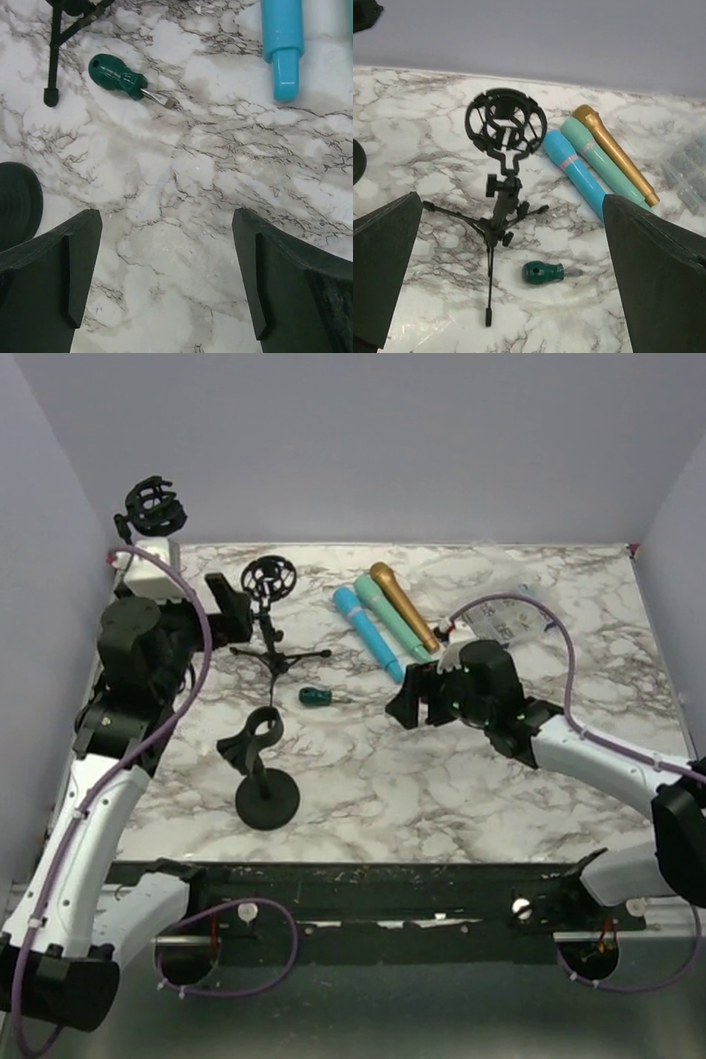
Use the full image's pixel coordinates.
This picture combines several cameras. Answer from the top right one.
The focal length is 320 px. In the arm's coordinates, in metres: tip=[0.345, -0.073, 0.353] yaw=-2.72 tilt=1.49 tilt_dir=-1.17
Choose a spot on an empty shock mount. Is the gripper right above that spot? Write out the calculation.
Empty shock mount: pixel (505, 124)
Spot straight below the gripper: (459, 318)
Offset right in the image ≈ 0.017 m
Offset up in the image ≈ 0.181 m
Image right, in the arm's axes = (cos(yaw), sin(yaw)) = (cos(-2.72), sin(-2.72)) = (-0.912, -0.409)
Image up, in the arm's axes = (-sin(yaw), cos(yaw)) = (0.409, -0.912)
Move = offset right × image right + offset up × image up = 0.017 × (-0.912, -0.409) + 0.181 × (0.409, -0.912) = (0.059, -0.172) m
Target = tip + move = (0.345, -0.073) + (0.059, -0.172) = (0.404, -0.245) m
Length of the move = √(0.059² + (-0.172)²) = 0.182 m
Lined up (within 0.02 m)? 0.182 ≥ 0.02, so no
